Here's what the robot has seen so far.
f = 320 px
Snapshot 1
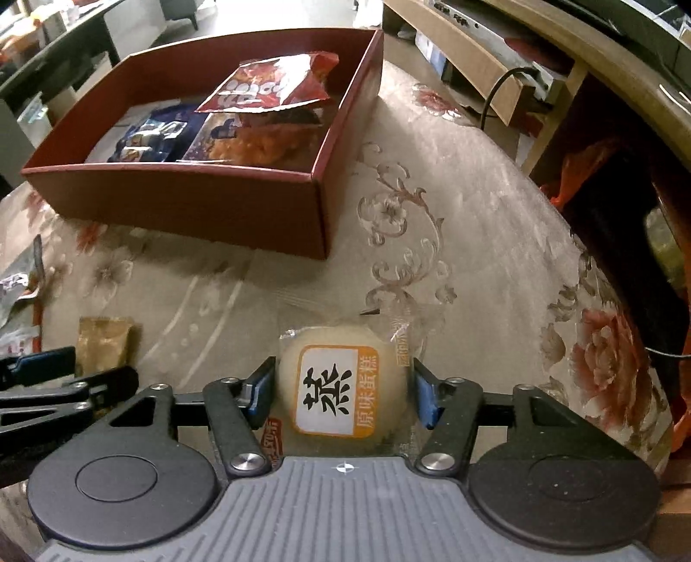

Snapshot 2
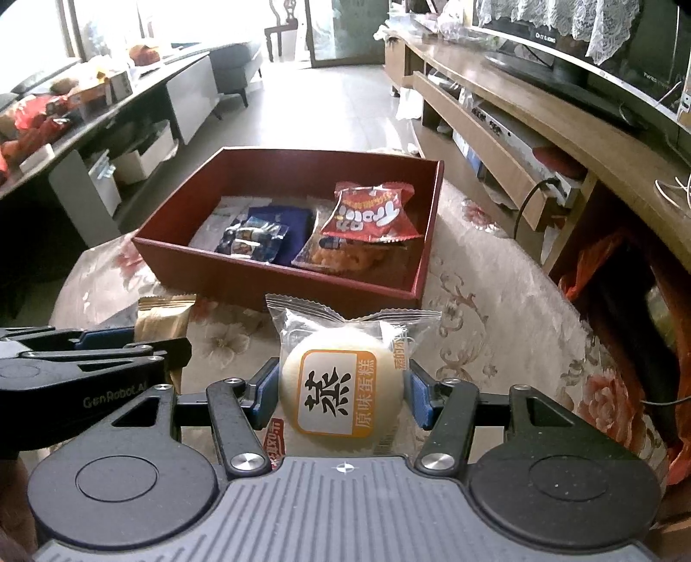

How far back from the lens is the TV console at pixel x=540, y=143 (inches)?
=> 15.5
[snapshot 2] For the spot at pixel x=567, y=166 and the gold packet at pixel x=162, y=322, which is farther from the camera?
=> spot at pixel x=567, y=166
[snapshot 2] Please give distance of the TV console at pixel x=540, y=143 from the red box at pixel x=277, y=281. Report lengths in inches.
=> 17.5
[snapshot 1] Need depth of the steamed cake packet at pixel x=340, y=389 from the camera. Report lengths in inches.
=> 4.5
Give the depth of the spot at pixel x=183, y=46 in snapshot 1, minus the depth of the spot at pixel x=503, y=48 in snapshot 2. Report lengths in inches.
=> -22.9
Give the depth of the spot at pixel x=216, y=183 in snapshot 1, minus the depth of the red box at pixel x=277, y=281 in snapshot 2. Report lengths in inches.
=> -4.1
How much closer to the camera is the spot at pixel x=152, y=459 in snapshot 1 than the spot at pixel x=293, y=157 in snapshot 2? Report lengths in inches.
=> 12.1
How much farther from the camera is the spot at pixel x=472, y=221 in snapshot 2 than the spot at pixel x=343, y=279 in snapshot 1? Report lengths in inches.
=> 6.5
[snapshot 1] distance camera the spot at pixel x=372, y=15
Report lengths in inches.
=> 28.0
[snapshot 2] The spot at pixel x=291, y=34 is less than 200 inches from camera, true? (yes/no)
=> Yes
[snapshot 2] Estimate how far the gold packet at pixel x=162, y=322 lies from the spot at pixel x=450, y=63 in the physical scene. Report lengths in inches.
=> 28.1
